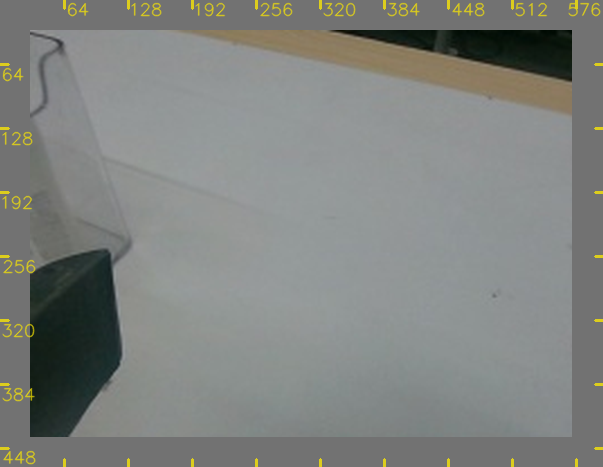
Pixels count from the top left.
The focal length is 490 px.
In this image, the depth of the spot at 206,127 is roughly 31.4 centimeters.
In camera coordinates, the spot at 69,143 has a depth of 18.5 centimeters.
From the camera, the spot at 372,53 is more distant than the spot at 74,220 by 22.4 centimeters.
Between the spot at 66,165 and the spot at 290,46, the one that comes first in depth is the spot at 66,165.
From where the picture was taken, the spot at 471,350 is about 20.1 centimeters away.
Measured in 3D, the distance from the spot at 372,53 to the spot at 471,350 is 30.3 centimeters.
